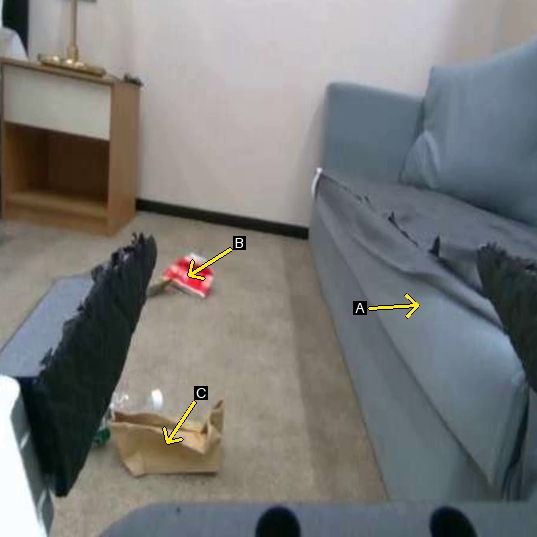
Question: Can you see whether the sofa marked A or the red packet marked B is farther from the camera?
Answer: red packet

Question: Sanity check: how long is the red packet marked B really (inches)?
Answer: 5.8

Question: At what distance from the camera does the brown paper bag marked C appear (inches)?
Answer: 23.7

